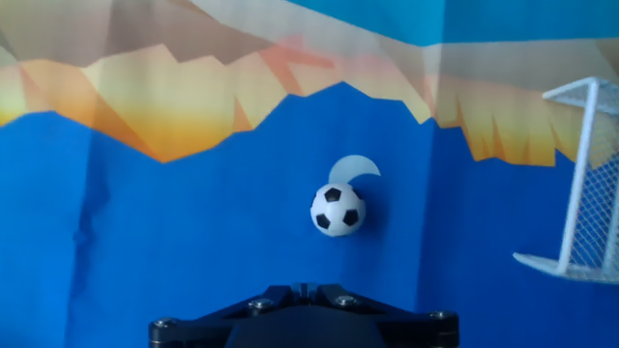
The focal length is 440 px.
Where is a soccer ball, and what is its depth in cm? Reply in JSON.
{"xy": [338, 206], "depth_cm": 27.4}
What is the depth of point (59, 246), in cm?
29.8
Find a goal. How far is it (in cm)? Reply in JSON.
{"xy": [587, 262], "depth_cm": 29.8}
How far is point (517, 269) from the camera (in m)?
0.298
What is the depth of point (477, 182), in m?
0.301
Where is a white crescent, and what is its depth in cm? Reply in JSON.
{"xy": [353, 165], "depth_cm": 30.1}
